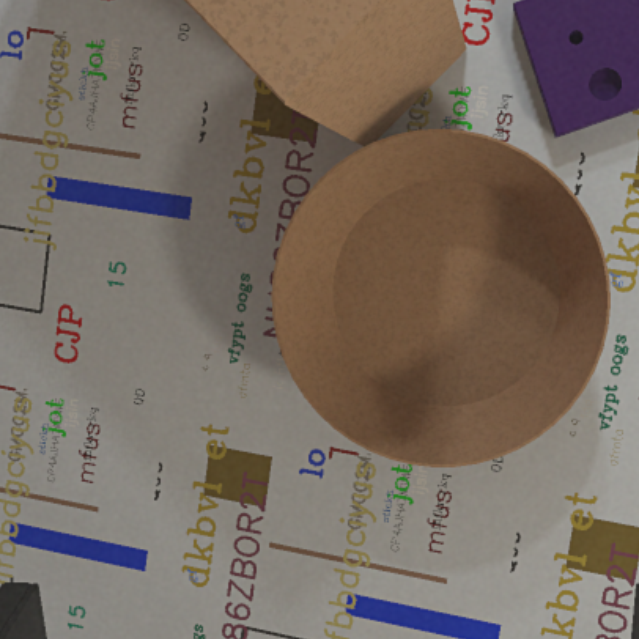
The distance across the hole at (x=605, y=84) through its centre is 1.4 cm.
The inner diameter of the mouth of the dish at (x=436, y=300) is 14.5 cm.
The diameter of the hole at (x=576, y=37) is 0.6 cm.
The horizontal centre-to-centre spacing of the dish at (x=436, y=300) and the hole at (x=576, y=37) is 13.1 cm.
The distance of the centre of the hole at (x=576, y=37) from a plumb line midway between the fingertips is 15.7 cm.
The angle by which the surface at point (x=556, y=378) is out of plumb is 23°.
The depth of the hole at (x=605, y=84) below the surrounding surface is 0.6 cm.
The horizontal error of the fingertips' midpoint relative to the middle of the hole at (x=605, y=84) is 14.3 cm.
